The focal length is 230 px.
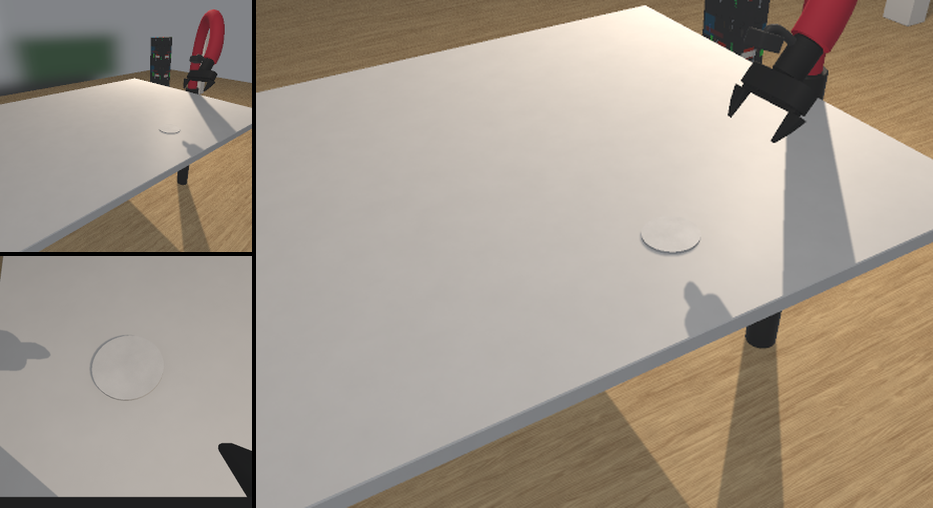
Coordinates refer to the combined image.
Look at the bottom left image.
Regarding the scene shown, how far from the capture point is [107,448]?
10.29 inches

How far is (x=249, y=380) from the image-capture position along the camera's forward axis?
27.7 cm

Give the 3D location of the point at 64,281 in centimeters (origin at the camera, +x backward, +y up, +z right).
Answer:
(-38.2, 16.3, -10.0)

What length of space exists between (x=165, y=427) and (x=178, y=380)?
0.06 m

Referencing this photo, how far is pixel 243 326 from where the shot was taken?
1.012 ft

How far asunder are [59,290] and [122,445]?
266 millimetres

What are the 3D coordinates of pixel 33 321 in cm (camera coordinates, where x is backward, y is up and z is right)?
(-35.4, 9.1, -14.2)

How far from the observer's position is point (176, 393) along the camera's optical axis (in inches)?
11.02

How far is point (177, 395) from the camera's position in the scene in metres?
0.28

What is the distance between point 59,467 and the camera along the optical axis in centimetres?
25.8

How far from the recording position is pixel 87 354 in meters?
0.32

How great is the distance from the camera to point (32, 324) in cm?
35.2

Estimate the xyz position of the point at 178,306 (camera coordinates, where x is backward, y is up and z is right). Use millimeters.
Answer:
(-334, 105, 75)

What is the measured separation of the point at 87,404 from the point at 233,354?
0.632ft

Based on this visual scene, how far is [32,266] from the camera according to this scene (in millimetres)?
406
